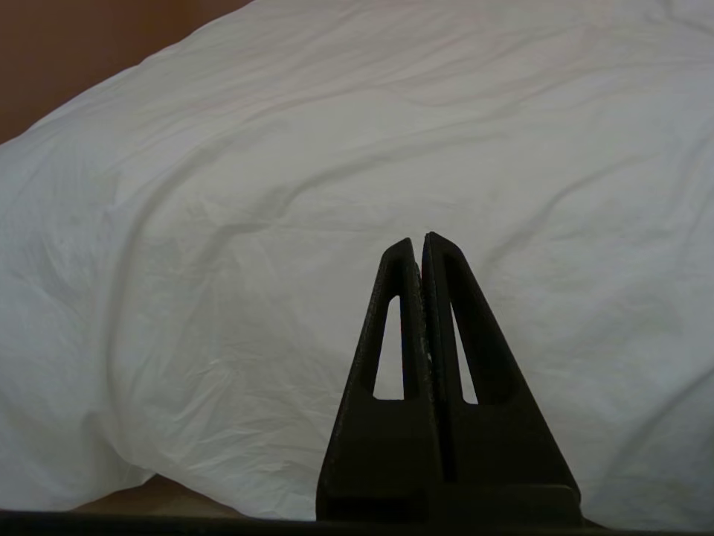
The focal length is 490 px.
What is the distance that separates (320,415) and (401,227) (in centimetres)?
19.9

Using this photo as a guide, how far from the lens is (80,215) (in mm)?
500

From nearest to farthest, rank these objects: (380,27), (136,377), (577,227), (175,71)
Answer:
(577,227)
(136,377)
(175,71)
(380,27)

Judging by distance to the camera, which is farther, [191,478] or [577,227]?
[191,478]

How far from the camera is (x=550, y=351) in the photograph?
1.344 feet

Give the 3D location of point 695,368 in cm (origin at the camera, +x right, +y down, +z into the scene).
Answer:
(27.8, 8.2, 38.3)

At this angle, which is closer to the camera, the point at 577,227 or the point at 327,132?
the point at 577,227

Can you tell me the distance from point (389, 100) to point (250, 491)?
0.46m

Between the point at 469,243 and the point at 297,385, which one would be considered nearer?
the point at 469,243

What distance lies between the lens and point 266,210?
1.511 ft

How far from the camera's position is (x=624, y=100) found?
0.46 m

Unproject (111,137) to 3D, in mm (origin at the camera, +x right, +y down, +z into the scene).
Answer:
(-273, -146, 550)

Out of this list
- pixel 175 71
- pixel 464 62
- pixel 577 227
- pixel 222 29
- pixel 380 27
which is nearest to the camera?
pixel 577 227

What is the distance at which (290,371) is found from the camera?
0.47 m

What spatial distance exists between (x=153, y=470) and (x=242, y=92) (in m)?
0.48

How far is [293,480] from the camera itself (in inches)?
21.66

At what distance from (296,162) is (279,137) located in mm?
44

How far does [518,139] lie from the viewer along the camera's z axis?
1.472 ft

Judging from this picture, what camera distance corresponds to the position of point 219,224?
0.47 m

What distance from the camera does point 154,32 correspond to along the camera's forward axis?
2264 millimetres

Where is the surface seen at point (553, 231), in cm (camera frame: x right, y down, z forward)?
(17.1, -3.2, 41.3)

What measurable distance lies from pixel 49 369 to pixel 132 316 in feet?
0.36

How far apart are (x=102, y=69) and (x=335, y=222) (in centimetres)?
190.7
